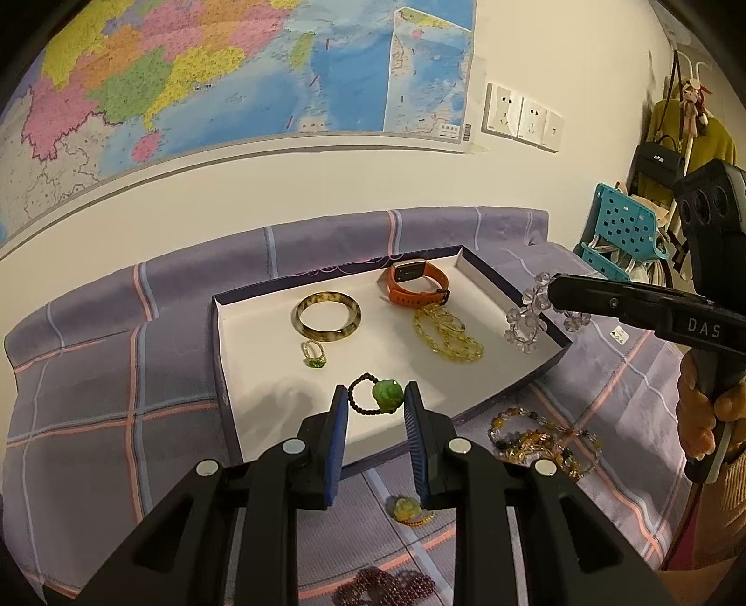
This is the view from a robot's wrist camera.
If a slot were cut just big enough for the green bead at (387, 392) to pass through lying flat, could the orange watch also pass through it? no
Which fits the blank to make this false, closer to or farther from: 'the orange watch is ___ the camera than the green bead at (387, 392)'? closer to
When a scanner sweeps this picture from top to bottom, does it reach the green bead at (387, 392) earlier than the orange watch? no
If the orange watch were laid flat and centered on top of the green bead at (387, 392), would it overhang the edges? yes
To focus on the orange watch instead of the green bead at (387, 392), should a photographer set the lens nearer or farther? farther
